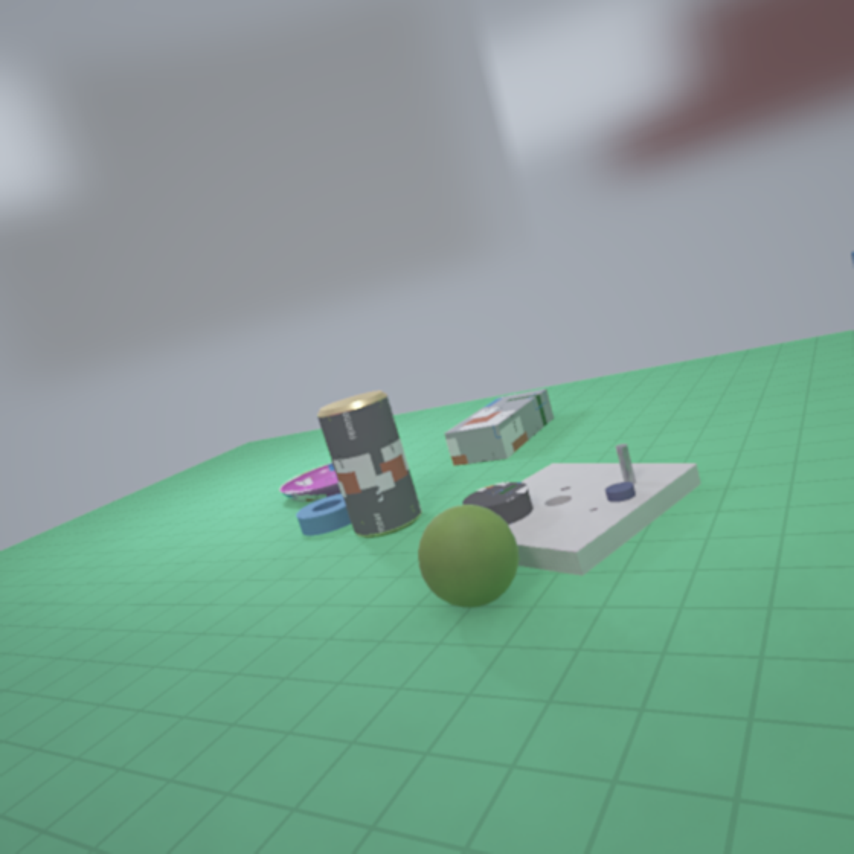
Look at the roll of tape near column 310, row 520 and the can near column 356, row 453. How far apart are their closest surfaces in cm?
2.3 cm
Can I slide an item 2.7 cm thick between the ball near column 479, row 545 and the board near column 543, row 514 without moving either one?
no
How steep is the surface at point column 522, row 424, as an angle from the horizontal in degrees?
90 deg
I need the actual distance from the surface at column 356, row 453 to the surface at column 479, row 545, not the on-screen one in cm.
22.2 cm
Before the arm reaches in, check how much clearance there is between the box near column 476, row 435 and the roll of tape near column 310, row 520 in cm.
12.9 cm
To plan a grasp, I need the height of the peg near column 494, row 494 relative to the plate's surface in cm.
1.8 cm
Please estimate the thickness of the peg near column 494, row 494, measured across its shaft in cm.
5.2 cm
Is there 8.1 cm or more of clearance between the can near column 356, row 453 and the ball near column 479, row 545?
yes
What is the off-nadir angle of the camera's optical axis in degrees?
80 deg
